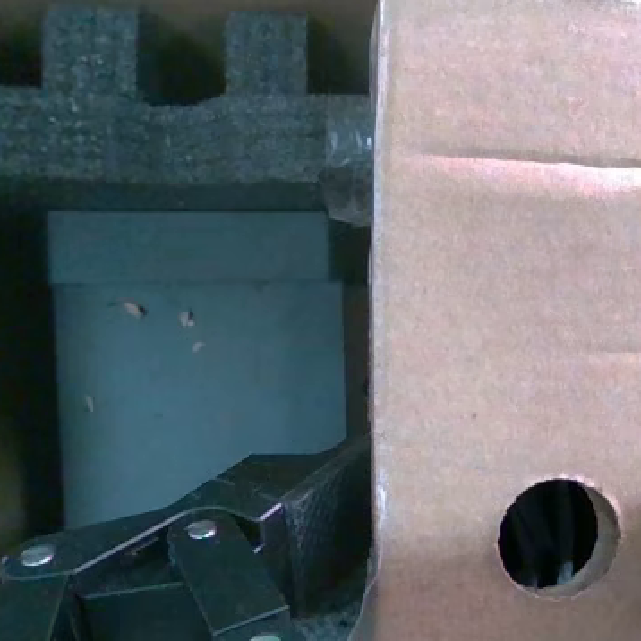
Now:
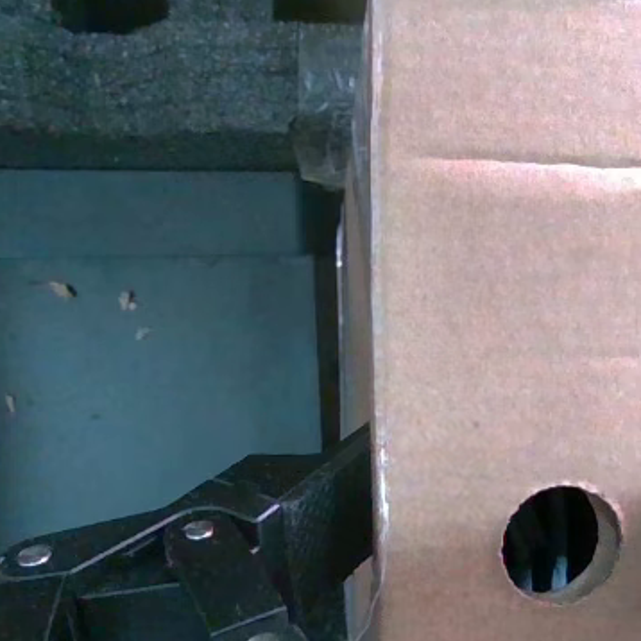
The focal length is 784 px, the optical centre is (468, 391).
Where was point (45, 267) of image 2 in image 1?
[122, 291]
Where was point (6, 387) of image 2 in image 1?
[87, 389]
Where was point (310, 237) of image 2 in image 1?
[339, 267]
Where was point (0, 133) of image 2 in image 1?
[93, 184]
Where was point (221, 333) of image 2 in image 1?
[263, 347]
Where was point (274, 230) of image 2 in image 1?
[310, 260]
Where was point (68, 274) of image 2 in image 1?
[140, 297]
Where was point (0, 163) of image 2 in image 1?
[90, 207]
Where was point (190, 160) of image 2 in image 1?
[241, 203]
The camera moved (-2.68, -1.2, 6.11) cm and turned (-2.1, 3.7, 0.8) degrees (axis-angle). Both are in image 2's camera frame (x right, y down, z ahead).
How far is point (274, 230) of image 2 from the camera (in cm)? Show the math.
In image 1: (310, 260)
Lens distortion: small
With the camera's turn undone = (310, 260) rotated by (2.1, -3.7, -0.8) degrees = (253, 231)
Disparity in x = 253 − 274 = -21 px
Pixels from centre = 253 − 468 = -215 px
Depth = (focal length × move right − pixels from centre × move ahead) ÷ disparity = (784 × (-2.68) − (-215) × 6.11) ÷ (-21) = (-2101.12 − (-1313.65)) ÷ (-21) = -787.47 ÷ (-21) = 37.5 cm
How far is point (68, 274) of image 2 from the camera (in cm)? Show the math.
In image 1: (140, 297)
Lens distortion: small
With the camera's turn undone = (140, 297) rotated by (2.1, -3.7, -0.8) degrees = (75, 270)
Disparity in x = 75 − 68 = 7 px, too small to triangulate
Estimated depth ≈ 36.3 cm
